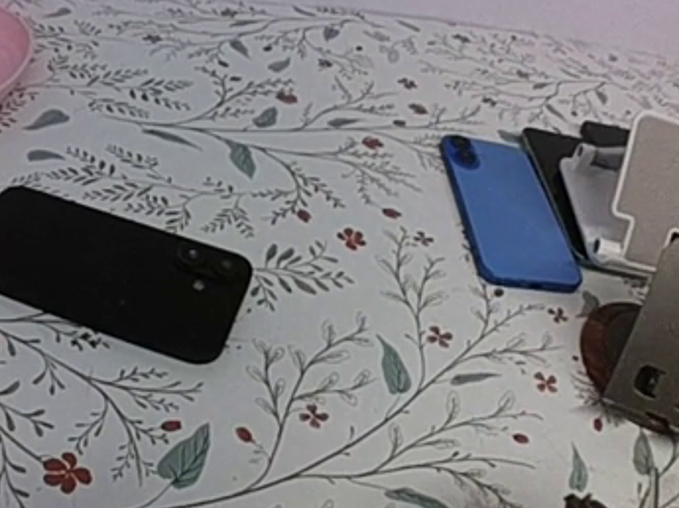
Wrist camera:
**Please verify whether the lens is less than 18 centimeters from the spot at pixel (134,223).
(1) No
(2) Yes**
1

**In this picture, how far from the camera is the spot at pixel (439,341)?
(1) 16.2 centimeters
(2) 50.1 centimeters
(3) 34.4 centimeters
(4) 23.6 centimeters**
3

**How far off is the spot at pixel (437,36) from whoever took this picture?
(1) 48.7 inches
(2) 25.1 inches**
2

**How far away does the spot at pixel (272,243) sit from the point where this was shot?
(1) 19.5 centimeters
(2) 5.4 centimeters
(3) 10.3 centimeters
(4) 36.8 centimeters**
4

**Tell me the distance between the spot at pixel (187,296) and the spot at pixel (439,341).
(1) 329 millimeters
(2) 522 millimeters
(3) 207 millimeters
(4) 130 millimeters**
4

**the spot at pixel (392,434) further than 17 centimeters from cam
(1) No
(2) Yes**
2

